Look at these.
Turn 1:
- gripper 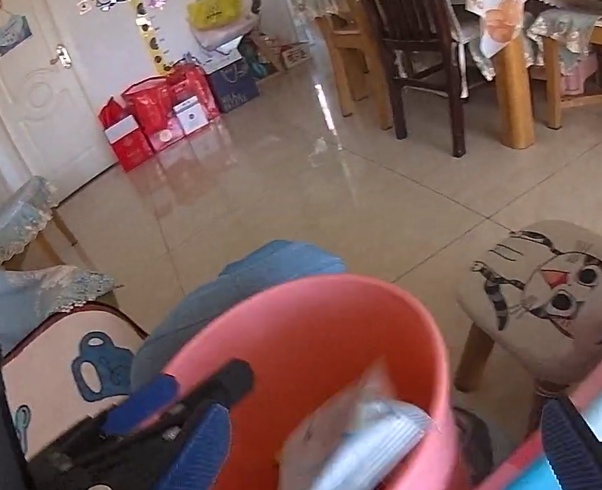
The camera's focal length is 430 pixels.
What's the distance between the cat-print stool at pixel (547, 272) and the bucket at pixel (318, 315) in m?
About 0.39 m apart.
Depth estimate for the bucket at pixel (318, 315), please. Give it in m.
0.32 m.
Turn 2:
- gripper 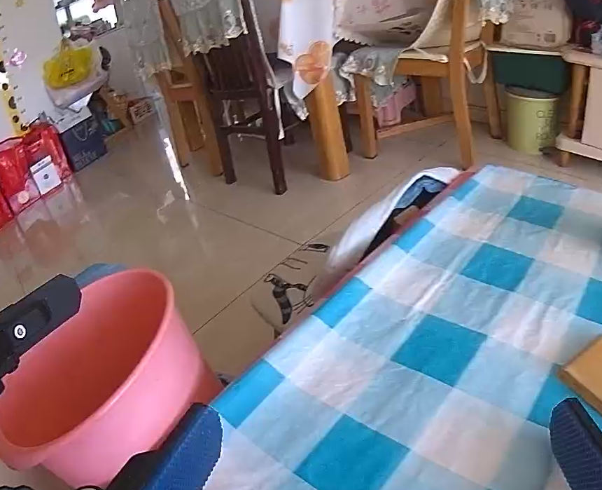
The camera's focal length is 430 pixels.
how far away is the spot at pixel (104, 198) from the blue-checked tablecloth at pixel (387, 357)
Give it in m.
That's roughly 2.22 m.
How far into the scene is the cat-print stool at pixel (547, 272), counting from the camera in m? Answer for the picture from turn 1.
It's roughly 0.53 m from the lens.
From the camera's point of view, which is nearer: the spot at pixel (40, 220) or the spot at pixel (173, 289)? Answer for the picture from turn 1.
The spot at pixel (173, 289) is nearer.
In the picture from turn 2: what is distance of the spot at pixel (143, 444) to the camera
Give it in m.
About 0.29 m.
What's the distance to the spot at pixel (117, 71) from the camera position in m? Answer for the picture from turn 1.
I'd say 2.75 m.
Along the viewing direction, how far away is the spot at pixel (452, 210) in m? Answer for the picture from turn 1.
The spot at pixel (452, 210) sits about 1.17 m away.
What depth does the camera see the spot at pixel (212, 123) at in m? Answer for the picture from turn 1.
Roughly 2.84 m.
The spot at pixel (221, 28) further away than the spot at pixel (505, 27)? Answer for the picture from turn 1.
yes
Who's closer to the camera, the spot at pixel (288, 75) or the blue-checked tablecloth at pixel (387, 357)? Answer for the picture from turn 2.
the blue-checked tablecloth at pixel (387, 357)
